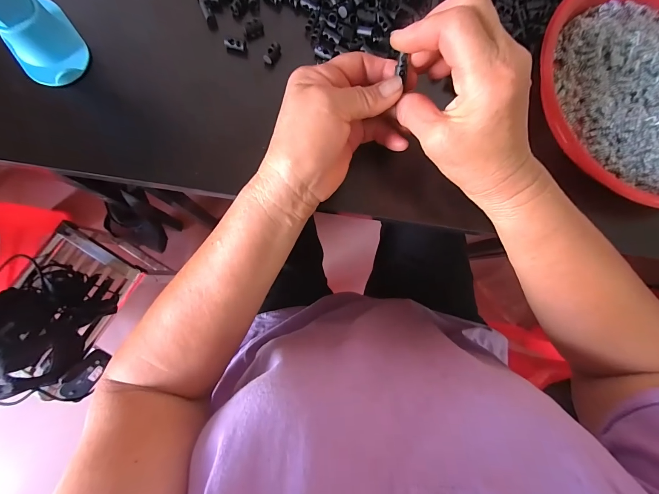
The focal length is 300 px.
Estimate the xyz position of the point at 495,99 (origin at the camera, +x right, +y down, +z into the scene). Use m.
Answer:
(0.094, -0.084, 0.173)

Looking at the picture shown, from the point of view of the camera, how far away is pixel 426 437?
190 mm

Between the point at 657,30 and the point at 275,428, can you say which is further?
the point at 657,30

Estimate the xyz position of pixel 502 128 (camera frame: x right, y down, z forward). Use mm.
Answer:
(107, -73, 188)

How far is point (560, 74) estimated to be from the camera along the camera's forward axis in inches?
12.08

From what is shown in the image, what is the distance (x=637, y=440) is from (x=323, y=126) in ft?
0.979

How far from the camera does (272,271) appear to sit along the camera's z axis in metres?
0.265

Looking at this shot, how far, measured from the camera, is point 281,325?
0.399 m

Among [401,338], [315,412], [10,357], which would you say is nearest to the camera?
[315,412]

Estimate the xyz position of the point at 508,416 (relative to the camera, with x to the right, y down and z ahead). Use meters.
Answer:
(0.116, 0.110, 0.197)

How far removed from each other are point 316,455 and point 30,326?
73.5 centimetres

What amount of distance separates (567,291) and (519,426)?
118mm

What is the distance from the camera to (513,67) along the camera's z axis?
0.169 meters

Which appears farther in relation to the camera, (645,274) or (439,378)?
(645,274)

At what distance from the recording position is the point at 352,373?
0.237 metres

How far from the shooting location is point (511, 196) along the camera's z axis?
8.59 inches

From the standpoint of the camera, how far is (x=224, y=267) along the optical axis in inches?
9.29

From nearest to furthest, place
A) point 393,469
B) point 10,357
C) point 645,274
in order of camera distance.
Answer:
point 393,469 < point 10,357 < point 645,274

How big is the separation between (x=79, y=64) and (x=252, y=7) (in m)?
0.162

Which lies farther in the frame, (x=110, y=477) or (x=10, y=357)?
(x=10, y=357)

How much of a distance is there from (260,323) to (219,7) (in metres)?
0.349

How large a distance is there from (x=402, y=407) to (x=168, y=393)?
7.38 inches

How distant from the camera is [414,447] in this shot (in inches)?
7.30
